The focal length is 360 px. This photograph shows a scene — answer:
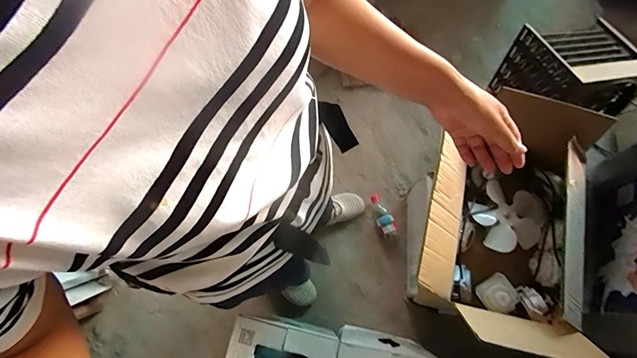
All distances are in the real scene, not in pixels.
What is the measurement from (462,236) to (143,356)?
44.40 inches

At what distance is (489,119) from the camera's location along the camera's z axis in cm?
42.7

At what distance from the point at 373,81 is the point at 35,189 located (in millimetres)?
357

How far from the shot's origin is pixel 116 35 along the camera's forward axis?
176mm

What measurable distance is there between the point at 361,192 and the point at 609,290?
0.78 m

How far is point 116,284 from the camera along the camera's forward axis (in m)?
1.29

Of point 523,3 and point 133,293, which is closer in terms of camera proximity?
point 133,293

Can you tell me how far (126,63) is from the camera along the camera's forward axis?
18.5cm

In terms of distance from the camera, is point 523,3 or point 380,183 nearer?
point 380,183

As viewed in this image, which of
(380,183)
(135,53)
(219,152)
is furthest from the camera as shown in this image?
(380,183)

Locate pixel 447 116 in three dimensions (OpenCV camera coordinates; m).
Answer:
(0.161, -0.077, 0.450)

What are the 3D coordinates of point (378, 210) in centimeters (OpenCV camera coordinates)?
(22.3, 11.6, 134.0)

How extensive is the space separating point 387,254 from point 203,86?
3.900ft

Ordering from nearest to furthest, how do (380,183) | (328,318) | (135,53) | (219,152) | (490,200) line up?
1. (135,53)
2. (219,152)
3. (490,200)
4. (328,318)
5. (380,183)

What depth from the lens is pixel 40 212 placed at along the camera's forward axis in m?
0.18

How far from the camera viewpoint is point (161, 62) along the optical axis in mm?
198

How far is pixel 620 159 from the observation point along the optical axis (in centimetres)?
101.5

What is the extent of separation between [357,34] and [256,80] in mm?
205

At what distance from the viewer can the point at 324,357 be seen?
2.693 ft

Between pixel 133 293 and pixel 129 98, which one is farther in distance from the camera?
pixel 133 293

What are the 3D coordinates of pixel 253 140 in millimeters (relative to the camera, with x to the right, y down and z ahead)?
(-49, -30, 273)

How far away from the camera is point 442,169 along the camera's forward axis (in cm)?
80.7

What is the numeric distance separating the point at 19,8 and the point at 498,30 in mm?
1879
